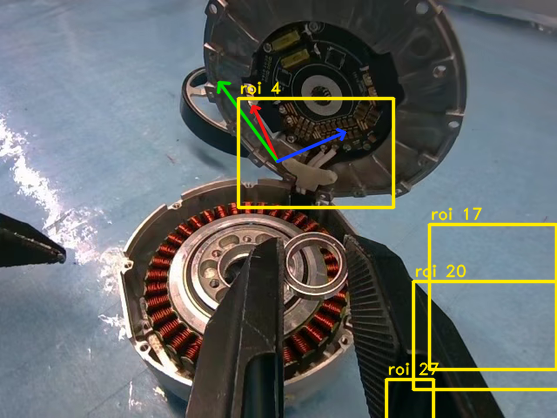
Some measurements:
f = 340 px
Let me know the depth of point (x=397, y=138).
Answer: That's 12.5 cm.
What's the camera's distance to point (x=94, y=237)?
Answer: About 19.0 cm from the camera.
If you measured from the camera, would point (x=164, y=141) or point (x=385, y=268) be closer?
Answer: Point (x=385, y=268), by the look of it.
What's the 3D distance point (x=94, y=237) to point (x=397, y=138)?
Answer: Close to 16.4 cm.
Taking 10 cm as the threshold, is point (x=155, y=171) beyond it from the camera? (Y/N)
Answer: Y
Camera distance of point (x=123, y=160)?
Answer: The camera is 23.7 cm from point (x=123, y=160).
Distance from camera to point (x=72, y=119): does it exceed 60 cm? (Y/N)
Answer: N
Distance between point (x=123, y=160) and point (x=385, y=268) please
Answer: Roughly 21.1 cm in a straight line.
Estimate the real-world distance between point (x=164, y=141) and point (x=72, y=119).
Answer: I get 8.6 cm.
